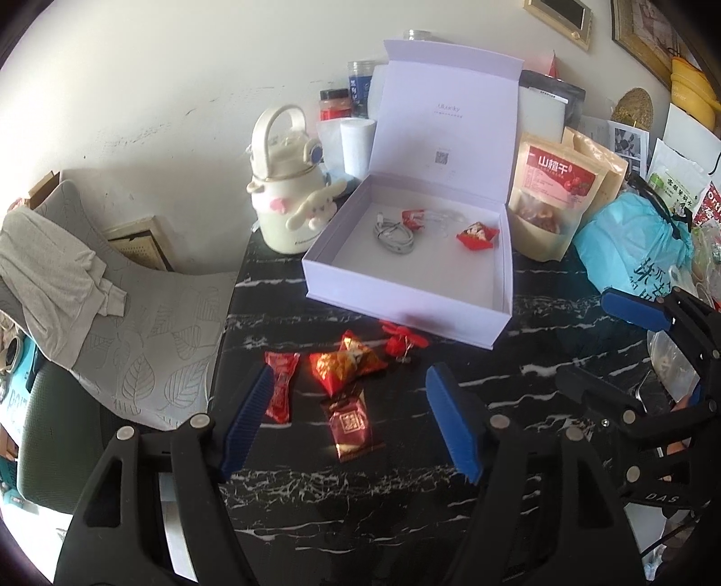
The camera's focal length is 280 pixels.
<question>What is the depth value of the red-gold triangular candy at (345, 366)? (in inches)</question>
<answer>9.1</answer>
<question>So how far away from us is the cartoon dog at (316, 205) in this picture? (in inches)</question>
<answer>12.2</answer>
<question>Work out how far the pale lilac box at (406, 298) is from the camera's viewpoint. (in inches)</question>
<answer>10.5</answer>
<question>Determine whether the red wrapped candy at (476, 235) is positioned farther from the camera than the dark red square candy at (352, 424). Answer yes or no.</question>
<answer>yes</answer>
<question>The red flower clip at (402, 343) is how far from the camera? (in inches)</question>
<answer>10.3</answer>
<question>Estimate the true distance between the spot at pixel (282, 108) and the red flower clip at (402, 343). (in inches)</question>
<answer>10.9</answer>
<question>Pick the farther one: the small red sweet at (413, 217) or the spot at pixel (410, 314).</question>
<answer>small red sweet at (413, 217)</answer>
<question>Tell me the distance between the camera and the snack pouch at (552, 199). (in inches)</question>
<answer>11.5</answer>
